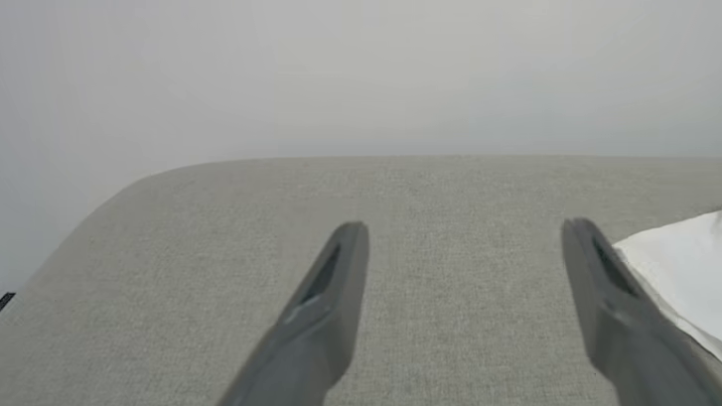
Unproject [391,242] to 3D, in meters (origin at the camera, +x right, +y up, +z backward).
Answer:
(0.022, -0.028, -0.352)

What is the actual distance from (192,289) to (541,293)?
223mm

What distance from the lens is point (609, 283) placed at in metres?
0.077

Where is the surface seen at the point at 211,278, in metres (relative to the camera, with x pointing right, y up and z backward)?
(-0.096, -0.049, -0.352)

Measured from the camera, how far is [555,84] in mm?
523

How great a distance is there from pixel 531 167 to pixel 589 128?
194 millimetres

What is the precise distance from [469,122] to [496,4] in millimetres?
141

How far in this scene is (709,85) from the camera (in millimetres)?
501

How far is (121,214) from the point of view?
1.462 ft

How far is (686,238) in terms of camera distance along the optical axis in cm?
30.0

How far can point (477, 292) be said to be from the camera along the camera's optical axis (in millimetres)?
299

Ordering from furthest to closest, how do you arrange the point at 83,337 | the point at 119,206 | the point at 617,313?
1. the point at 119,206
2. the point at 83,337
3. the point at 617,313

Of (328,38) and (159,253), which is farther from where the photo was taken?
(328,38)

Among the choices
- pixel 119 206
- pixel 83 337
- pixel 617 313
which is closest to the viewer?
pixel 617 313

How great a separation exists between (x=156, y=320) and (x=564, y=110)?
454 mm

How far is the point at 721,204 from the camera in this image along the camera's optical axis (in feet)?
1.097

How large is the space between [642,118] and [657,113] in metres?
0.020

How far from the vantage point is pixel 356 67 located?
21.19 inches

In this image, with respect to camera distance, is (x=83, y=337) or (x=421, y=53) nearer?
(x=83, y=337)

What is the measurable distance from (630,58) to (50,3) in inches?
24.11

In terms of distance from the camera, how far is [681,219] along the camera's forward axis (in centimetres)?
32.8

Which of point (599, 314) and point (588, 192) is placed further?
point (588, 192)

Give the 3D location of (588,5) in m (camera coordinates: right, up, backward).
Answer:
(0.237, 0.210, -0.466)
